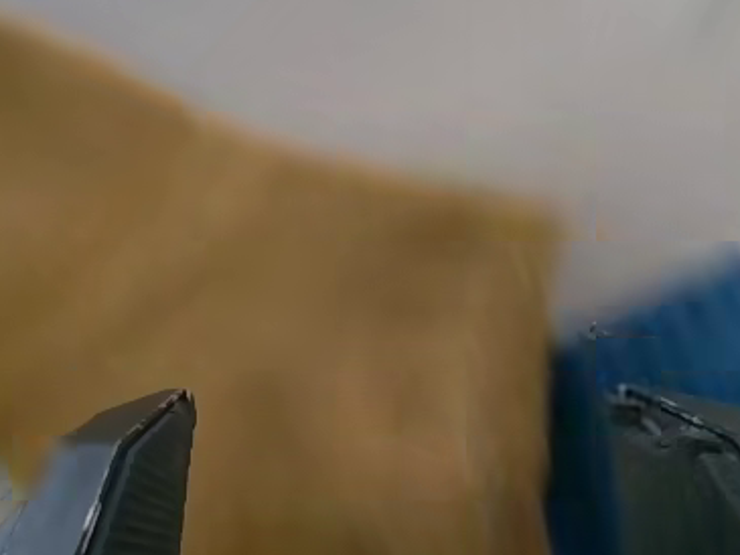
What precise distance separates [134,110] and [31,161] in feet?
0.074

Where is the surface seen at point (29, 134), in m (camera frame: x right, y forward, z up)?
(-0.064, 0.150, 0.027)

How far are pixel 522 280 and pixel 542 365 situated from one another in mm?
16

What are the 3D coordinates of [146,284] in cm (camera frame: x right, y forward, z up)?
(-3.9, 14.0, -0.1)

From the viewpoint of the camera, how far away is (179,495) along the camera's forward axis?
0.287 feet

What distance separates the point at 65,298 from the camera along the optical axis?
5.33 inches

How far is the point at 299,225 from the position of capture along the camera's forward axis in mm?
146

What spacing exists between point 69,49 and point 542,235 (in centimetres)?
9.9

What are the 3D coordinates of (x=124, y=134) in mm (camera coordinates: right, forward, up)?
(-48, 155, 28)

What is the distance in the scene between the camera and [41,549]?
6.3 centimetres

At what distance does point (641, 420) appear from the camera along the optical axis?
9.0cm

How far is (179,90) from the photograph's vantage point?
0.177 metres

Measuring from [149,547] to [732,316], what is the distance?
0.109 meters

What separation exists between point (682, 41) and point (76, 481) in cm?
17.5

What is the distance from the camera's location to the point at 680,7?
0.662 ft

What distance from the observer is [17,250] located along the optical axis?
138 mm

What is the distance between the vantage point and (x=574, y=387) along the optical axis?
128mm
